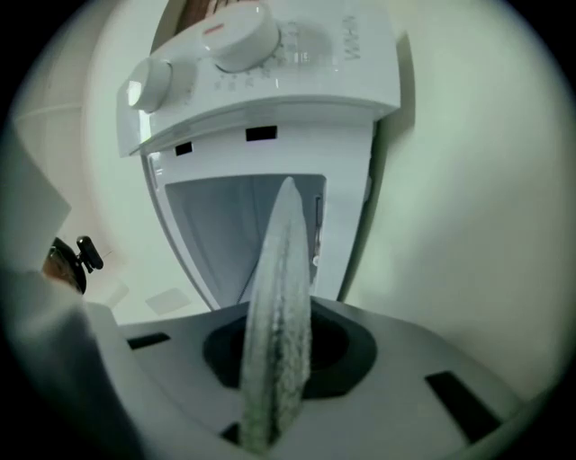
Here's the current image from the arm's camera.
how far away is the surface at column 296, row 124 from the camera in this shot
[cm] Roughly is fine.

Roughly 8 cm.

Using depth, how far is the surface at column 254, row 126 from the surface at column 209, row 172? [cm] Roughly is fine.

roughly 6 cm

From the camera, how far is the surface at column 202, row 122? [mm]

I'd say 67 mm.

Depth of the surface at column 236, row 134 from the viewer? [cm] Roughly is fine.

That's 9 cm.

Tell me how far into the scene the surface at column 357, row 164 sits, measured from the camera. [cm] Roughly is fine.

Looks like 9 cm.

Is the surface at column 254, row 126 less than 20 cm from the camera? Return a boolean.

true

